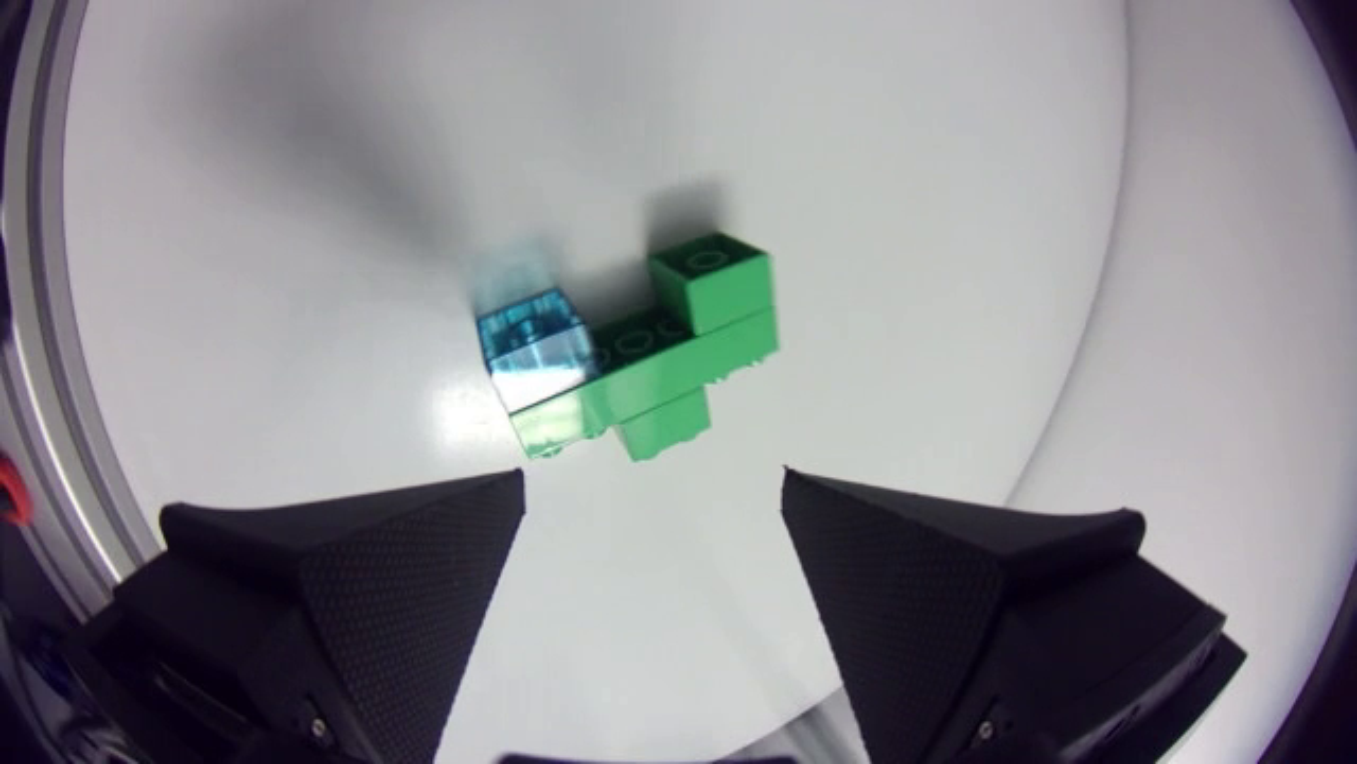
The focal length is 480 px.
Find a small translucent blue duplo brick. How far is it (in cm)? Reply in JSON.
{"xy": [535, 336], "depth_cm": 13.7}
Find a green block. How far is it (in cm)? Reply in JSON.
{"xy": [709, 274], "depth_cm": 14.6}
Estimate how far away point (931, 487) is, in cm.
37.3
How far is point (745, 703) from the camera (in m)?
0.452
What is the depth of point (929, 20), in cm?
17.2
